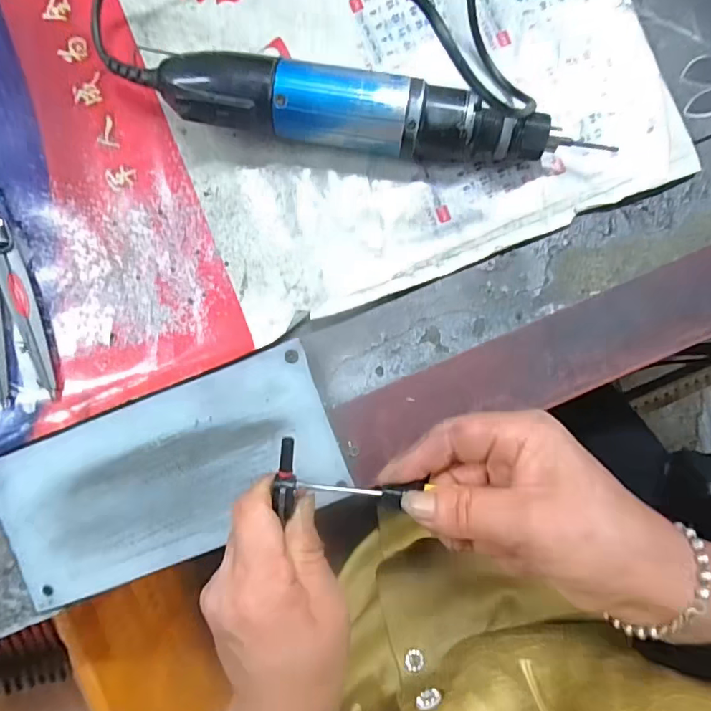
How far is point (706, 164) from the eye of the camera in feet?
0.968

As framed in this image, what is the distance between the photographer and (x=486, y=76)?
29.3 centimetres

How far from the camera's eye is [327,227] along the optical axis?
0.301m

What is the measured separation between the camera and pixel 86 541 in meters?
0.291

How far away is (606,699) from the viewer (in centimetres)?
21.1

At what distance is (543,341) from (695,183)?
12.7 cm

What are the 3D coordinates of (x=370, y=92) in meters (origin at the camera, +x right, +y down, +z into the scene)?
(0.008, -0.135, 0.262)

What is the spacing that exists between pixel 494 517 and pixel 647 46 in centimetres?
28.1

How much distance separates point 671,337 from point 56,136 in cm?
38.0

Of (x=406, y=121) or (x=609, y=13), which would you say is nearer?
(x=406, y=121)

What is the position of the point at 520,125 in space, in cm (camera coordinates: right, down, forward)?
(8.6, -12.0, 26.7)

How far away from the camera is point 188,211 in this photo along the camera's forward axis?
11.92 inches

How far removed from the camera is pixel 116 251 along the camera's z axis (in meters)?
0.303

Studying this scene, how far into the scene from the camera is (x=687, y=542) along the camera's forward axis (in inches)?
8.56

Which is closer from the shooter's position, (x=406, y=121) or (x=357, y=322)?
(x=406, y=121)

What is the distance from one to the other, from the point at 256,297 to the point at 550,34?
0.231m

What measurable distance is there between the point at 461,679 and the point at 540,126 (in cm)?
27.9

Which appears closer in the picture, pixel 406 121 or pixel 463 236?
pixel 406 121

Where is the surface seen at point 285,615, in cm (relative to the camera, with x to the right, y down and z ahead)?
(-3.1, 11.6, 22.8)

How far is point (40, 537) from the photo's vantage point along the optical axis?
290 millimetres

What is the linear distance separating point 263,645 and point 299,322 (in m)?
0.162
